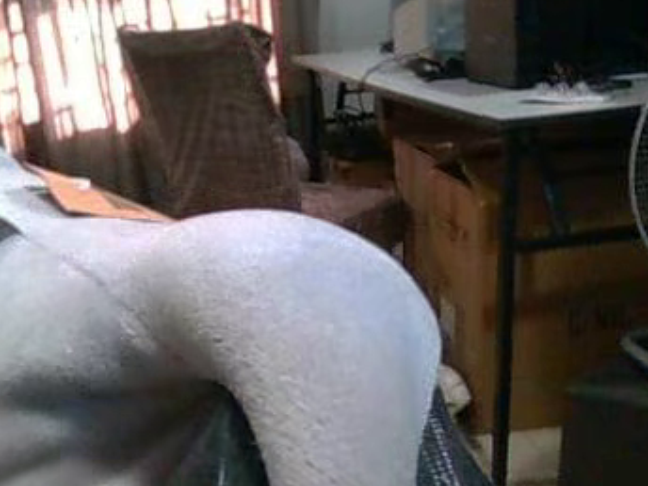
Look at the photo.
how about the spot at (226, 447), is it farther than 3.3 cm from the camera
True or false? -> True
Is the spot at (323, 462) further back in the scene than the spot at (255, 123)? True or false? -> False
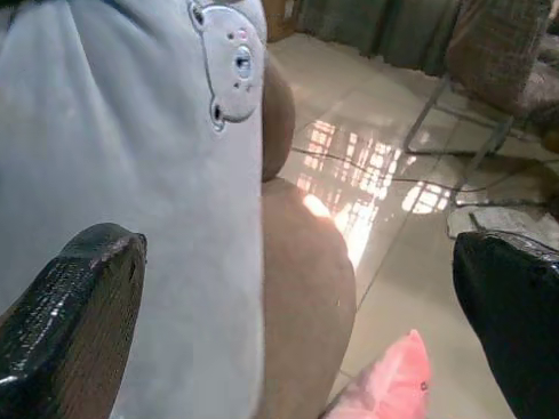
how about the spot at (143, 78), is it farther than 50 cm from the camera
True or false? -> False
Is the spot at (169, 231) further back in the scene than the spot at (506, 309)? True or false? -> True
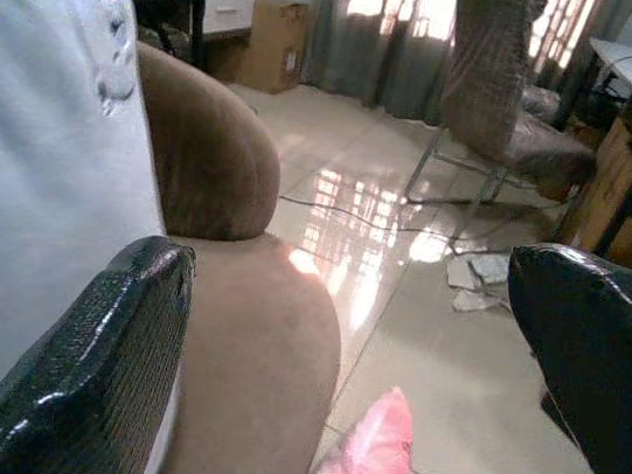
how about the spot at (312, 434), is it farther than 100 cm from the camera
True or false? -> False
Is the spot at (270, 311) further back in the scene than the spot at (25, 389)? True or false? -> True
